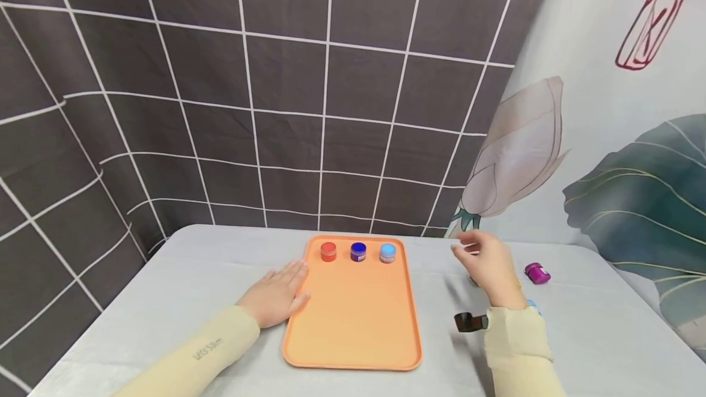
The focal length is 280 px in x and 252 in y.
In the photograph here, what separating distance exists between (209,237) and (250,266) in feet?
0.529

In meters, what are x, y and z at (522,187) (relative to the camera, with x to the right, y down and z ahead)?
(0.358, -0.025, 0.589)

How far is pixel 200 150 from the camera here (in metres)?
0.556

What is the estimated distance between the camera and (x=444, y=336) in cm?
46.7

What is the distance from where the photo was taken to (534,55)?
44.2cm

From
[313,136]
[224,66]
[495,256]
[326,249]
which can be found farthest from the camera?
[326,249]

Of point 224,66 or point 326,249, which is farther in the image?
point 326,249

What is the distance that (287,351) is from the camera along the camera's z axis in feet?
1.414

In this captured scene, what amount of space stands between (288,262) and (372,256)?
0.178 metres

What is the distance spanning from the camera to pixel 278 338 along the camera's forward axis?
450mm

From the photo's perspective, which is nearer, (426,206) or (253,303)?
(253,303)

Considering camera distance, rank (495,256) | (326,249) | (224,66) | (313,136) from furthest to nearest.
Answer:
(326,249) > (313,136) > (224,66) > (495,256)

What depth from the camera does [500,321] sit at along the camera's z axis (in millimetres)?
364

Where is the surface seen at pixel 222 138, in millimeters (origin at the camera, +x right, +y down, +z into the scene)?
(-244, -126, 535)

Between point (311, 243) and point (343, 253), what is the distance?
0.249 ft

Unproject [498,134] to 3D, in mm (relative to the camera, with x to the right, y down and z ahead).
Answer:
(279, -135, 532)

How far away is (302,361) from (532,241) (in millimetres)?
584

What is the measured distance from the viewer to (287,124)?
1.688 feet

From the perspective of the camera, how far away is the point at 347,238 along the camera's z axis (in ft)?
2.152

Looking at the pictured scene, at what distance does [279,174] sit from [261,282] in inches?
9.27

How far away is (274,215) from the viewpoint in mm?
655

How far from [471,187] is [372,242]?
259 mm
